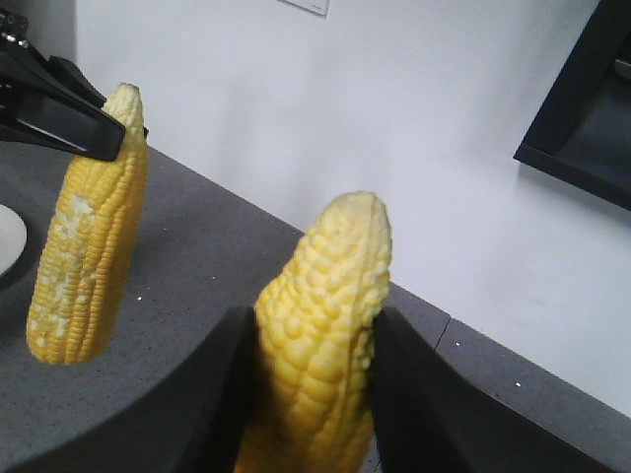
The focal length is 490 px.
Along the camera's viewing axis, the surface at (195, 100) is 82.9 cm out.
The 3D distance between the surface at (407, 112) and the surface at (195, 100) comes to 37.7 cm.
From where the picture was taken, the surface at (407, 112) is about 65.0 cm away.
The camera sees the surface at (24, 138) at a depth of 28.0 cm.
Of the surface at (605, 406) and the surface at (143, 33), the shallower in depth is the surface at (605, 406).
